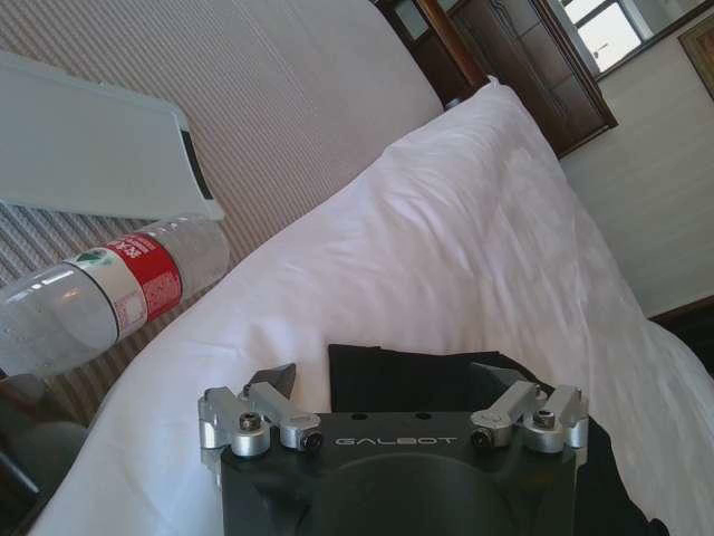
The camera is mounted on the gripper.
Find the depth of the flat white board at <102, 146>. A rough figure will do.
38 cm
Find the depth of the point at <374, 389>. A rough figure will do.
25 cm
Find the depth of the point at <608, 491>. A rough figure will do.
40 cm
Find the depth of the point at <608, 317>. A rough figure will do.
85 cm
